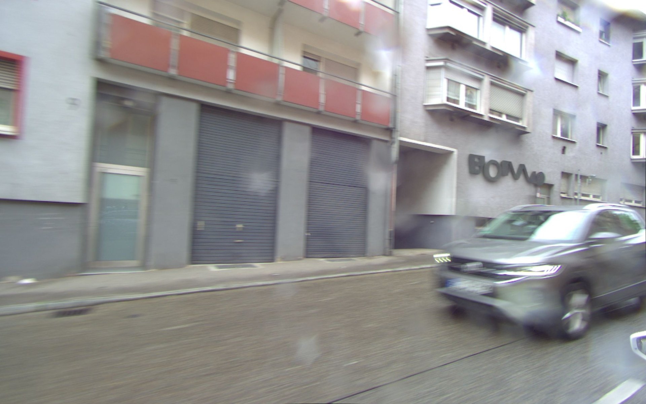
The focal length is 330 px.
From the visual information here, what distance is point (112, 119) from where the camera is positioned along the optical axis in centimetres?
799

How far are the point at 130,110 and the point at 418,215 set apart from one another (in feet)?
36.5

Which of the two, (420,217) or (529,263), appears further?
(420,217)

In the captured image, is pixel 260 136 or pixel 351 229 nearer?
pixel 260 136

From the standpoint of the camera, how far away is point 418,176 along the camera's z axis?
14.3 meters

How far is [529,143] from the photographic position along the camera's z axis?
50.0ft

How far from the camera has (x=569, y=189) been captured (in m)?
16.6

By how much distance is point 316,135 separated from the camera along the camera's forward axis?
10.1 m

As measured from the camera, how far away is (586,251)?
13.1 ft

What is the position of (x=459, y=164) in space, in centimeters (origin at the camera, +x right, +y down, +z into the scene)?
(524, -150, 1299)

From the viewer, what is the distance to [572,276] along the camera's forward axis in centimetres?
393

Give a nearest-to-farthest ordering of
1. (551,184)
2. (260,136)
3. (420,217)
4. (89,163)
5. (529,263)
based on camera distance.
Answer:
(529,263), (89,163), (260,136), (420,217), (551,184)

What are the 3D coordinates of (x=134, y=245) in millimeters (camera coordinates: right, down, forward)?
(-4709, 986, 8171)

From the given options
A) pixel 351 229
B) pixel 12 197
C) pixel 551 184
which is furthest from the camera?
pixel 551 184

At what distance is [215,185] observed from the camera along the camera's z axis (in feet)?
28.1

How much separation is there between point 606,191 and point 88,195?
23309 mm

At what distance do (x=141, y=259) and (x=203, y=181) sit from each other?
2303 millimetres

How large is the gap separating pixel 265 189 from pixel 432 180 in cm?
749

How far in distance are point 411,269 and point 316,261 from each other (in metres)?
2.62

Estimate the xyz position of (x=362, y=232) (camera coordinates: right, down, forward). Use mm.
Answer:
(1233, 904, 10964)

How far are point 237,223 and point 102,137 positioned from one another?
12.2 ft

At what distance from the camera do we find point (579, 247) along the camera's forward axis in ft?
13.8

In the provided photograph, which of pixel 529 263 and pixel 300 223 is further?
pixel 300 223
